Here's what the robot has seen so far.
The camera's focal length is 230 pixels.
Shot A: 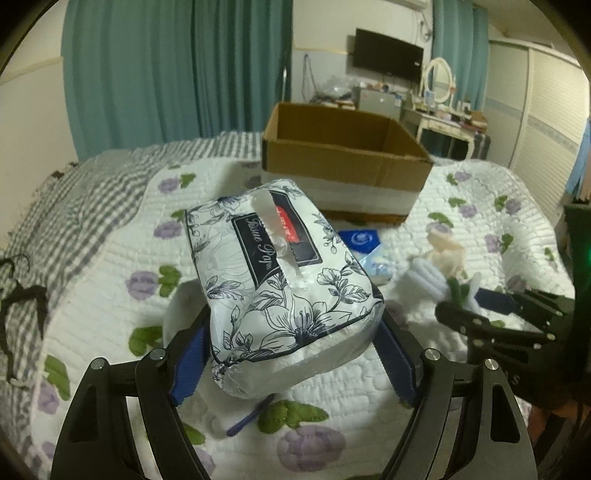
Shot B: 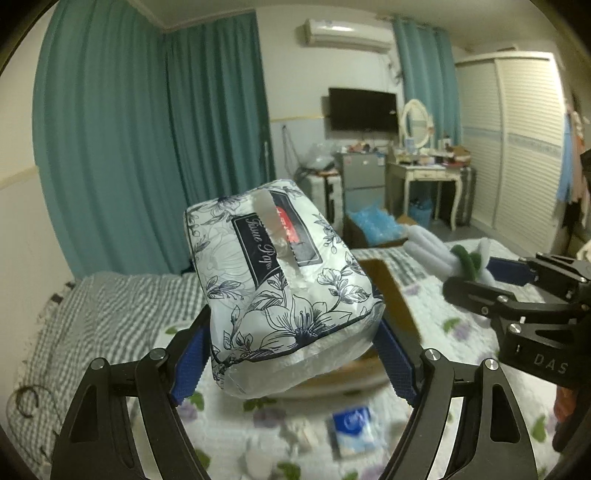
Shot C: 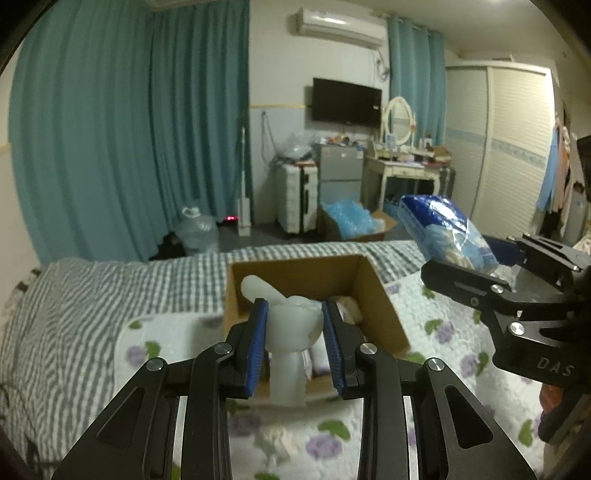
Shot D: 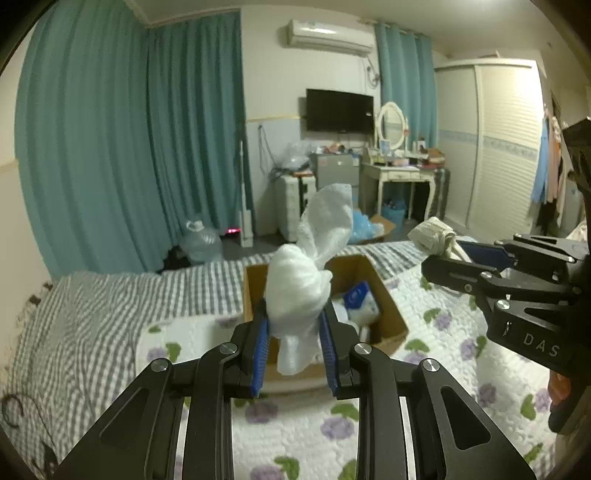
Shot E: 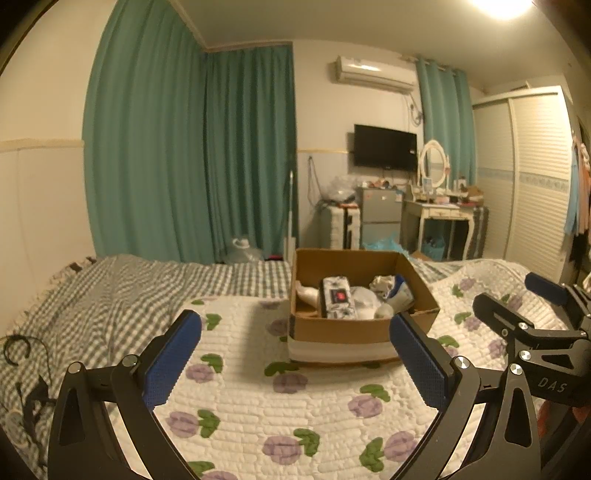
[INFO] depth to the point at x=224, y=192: 2098 mm
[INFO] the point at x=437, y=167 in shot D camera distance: 1883 mm
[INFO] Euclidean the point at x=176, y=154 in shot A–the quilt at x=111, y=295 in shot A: 380 mm
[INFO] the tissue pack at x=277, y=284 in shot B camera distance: 91 mm
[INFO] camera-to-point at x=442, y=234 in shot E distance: 2140 mm
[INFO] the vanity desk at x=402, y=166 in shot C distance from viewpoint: 1753 mm
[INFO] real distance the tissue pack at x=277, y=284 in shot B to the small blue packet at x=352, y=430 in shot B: 267 mm
